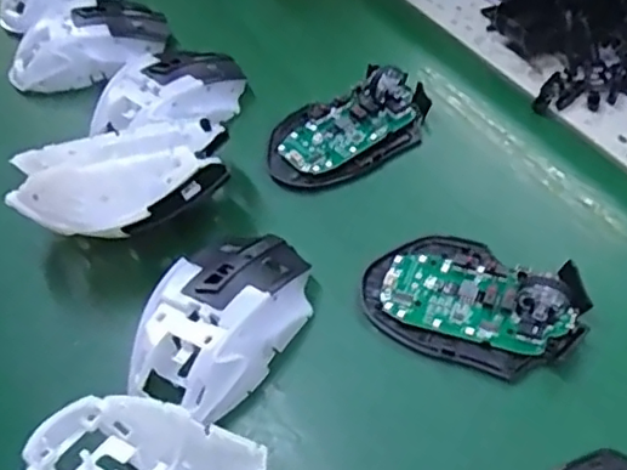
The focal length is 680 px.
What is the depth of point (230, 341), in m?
0.325
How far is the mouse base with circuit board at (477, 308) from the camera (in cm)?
35.2
